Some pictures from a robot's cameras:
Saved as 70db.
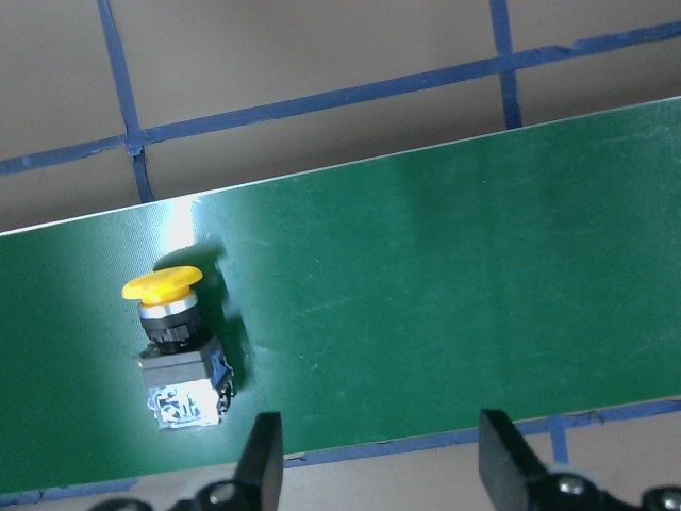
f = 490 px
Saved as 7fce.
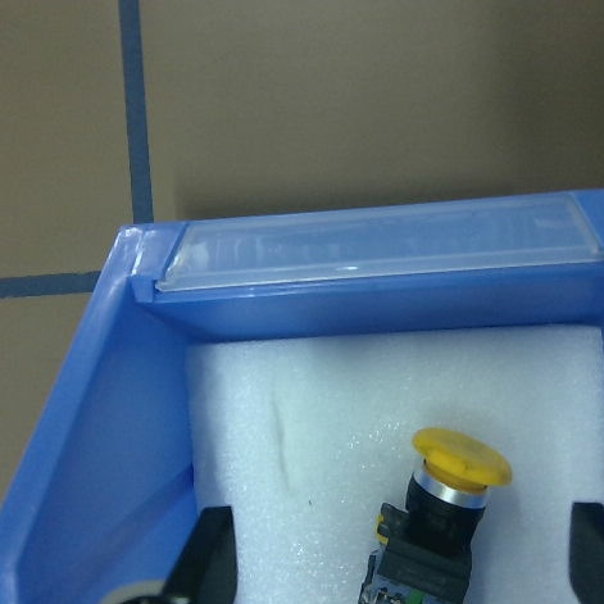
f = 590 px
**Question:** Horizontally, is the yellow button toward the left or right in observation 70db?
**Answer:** left

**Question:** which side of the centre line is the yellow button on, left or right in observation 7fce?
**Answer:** right

